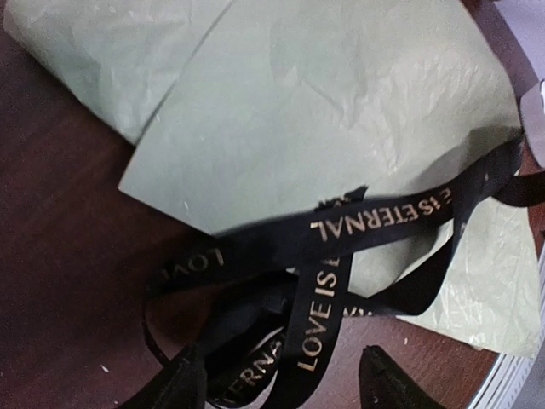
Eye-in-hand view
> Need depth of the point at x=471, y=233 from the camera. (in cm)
It's about 15.9 centimetres away.
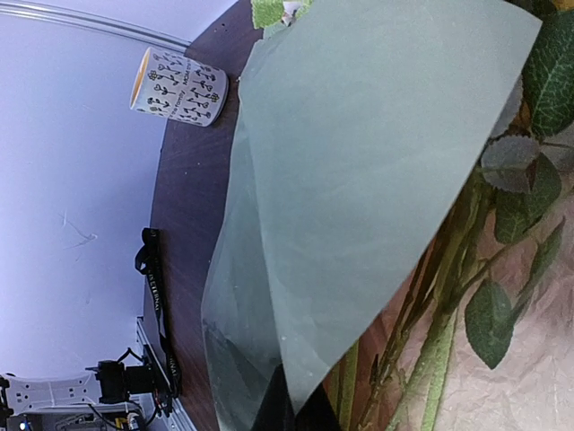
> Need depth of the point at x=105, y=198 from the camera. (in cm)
It's about 64.0 centimetres away.
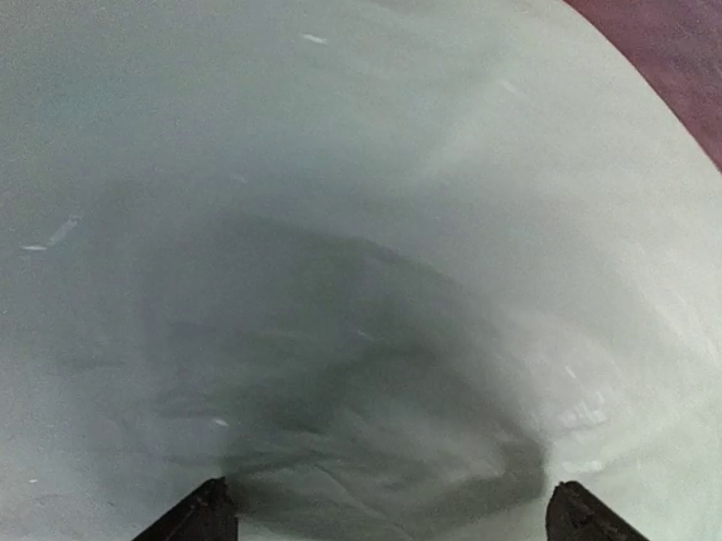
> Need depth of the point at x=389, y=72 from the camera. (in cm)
It's about 9.0 centimetres away.
